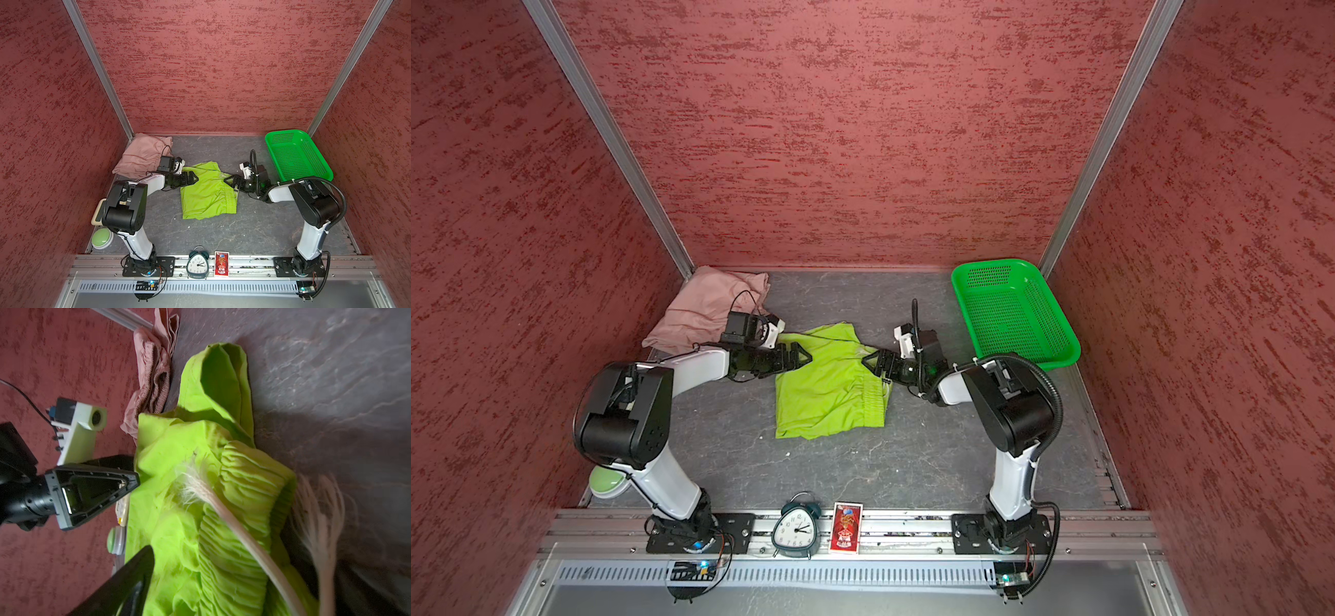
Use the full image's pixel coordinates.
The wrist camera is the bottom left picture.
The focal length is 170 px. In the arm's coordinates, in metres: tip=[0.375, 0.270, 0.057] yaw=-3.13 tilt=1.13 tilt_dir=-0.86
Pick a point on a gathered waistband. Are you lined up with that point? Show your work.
Gathered waistband: at (244, 479)
Spot straight below the gripper: (277, 547)
Offset right in the picture ≈ 0.017 m, ignoring height (the point only appears left of the landing spot because of the viewpoint)
Offset up in the picture ≈ 0.037 m
Picture right, in the arm's axes = (cos(yaw), sin(yaw)) = (cos(-3.13), sin(-3.13)) = (-1.000, -0.012)
Picture up, in the arm's axes = (-sin(yaw), cos(yaw)) = (0.012, -1.000)
Move = offset right · picture right + offset up · picture up = 0.017 · (-1.000, -0.012) + 0.037 · (0.012, -1.000) = (-0.017, -0.037) m
New position = tip + move = (0.375, 0.270) + (-0.017, -0.037) = (0.358, 0.233) m
Length of the move = √((-0.017)² + (-0.037)²) = 0.041 m
Lined up (within 0.02 m)? 0.041 ≥ 0.02, so no
